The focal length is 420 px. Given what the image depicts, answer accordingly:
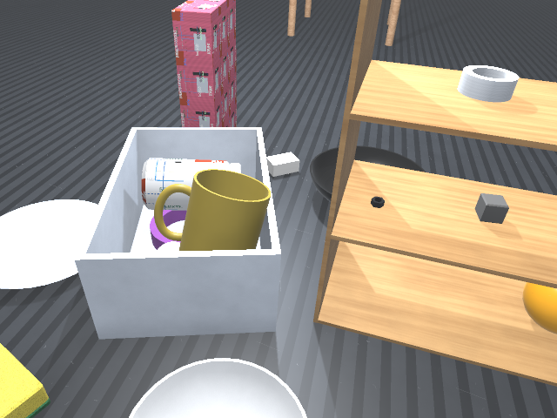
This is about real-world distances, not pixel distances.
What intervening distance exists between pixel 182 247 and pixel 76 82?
2.839ft

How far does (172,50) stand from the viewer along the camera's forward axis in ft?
4.663

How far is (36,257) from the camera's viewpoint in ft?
1.853

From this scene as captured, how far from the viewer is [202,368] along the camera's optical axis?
0.396 m

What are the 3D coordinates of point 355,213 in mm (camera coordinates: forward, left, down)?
(459, -84, 5)

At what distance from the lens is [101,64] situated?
125.8 centimetres

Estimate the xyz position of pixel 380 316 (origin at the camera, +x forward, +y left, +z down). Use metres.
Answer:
(0.511, -0.124, 0.130)

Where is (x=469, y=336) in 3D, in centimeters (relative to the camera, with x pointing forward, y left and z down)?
(49.4, -22.2, 14.9)

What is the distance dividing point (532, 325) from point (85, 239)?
1.713 ft

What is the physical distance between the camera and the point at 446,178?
1.739 feet

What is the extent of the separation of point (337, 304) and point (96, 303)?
0.914 ft

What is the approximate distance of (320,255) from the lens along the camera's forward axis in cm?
60.4

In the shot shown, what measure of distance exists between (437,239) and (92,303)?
14.24 inches

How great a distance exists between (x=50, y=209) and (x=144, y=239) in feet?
0.546

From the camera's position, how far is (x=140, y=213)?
65.5 centimetres

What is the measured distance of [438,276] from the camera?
574 millimetres

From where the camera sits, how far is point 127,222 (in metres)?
0.572
